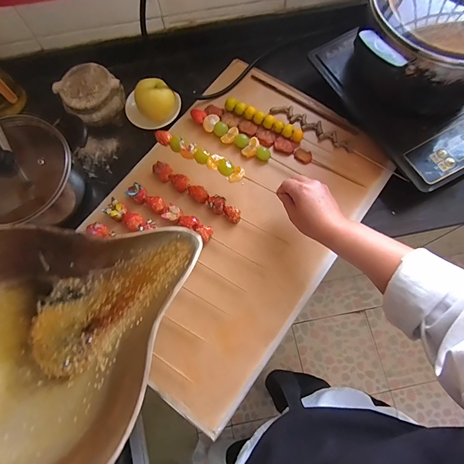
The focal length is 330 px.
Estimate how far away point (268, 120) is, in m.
0.612
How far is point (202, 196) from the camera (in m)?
0.560
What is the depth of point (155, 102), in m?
0.571
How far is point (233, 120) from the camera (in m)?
0.608
